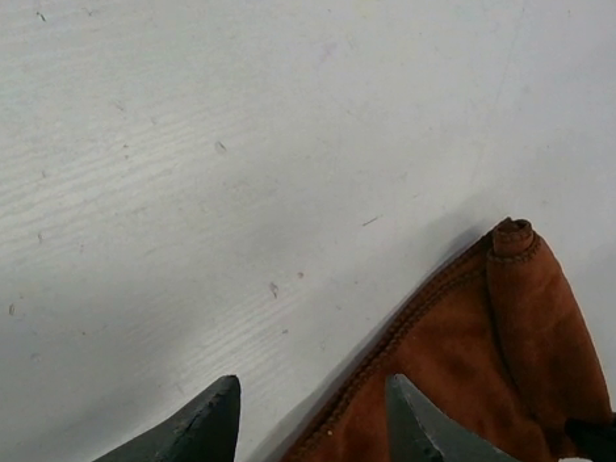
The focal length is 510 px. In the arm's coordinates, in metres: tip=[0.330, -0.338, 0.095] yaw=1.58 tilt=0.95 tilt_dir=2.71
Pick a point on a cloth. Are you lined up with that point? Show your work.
Cloth: pixel (493, 339)
Where the gripper would land if lowered vertically: (221, 350)
Gap right in the image ≈ 0.156 m
Gap up in the image ≈ -0.002 m
Image right, in the arm's axes = (cos(yaw), sin(yaw)) = (cos(1.58), sin(1.58)) = (-0.009, 1.000)
Image up, in the arm's axes = (-sin(yaw), cos(yaw)) = (-1.000, -0.009)
Move = gap right · image right + gap up · image up = 0.156 · (-0.009, 1.000) + (-0.002) · (-1.000, -0.009) = (0.001, 0.156) m
New position = tip + move = (0.330, -0.338) + (0.001, 0.156) = (0.331, -0.182) m
Length of the move = √(0.001² + 0.156²) = 0.156 m
Lined up (within 0.02 m)? 0.156 ≥ 0.02, so no
